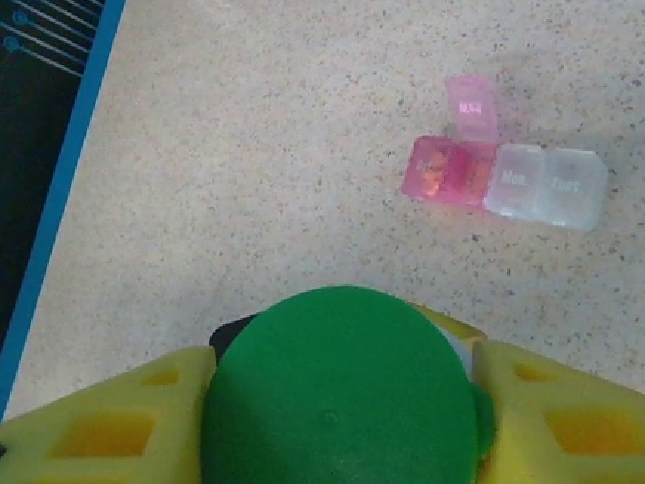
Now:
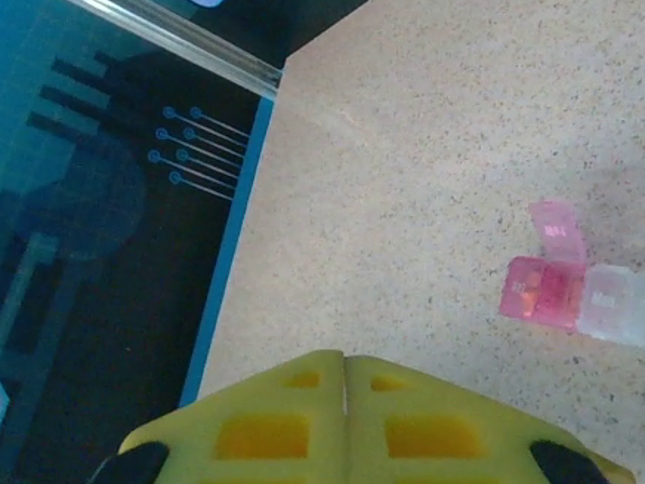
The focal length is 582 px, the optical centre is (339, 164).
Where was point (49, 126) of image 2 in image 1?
out of view
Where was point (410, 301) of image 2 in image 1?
[297, 183]
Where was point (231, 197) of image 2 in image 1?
[81, 73]
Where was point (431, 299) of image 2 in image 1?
[321, 181]
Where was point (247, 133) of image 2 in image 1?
[101, 2]
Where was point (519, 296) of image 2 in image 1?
[422, 176]
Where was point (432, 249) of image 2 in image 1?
[324, 130]
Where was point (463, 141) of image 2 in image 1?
[363, 18]
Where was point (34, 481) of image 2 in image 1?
out of view
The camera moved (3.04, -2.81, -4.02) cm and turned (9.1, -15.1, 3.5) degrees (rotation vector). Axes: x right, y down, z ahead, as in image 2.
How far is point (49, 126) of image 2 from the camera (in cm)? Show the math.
In image 1: out of view, so can't triangulate
Depth by eye ≈ 76.7 cm
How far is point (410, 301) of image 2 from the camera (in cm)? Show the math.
In image 1: (297, 183)
Lens distortion: small
Without the rotation = (297, 183) rotated by (-9.1, 15.1, -3.5) degrees = (457, 276)
Disparity in x = 457 - 410 = 47 px
Pixels from centre = 457 - 339 = 118 px
Depth = (focal length × move right - pixels from centre × move ahead) / disparity = (582 × 3.04 - 118 × (-4.02)) / 47 = (1769.28 - (-474.36)) / 47 = 2243.64 / 47 = 47.7 cm
